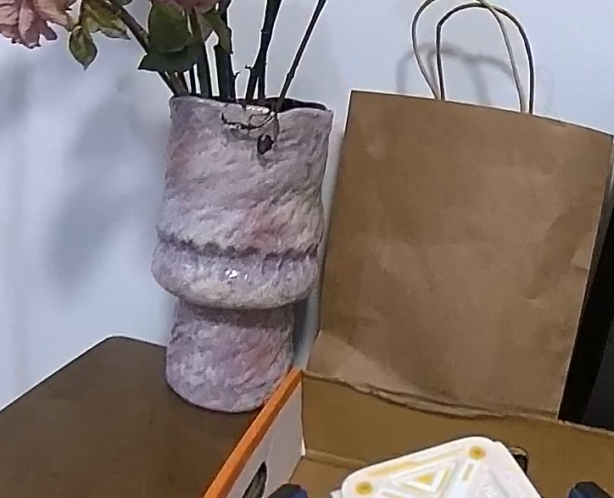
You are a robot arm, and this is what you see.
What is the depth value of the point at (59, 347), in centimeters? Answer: ~69.2 centimeters.
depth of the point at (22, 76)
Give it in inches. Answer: ~25.1 inches.
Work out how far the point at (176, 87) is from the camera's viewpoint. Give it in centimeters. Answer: ~46.7 centimeters.
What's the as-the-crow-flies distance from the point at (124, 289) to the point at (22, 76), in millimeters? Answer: ~267 millimeters.
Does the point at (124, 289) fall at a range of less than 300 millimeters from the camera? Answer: No.
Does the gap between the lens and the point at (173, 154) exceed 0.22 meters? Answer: Yes.
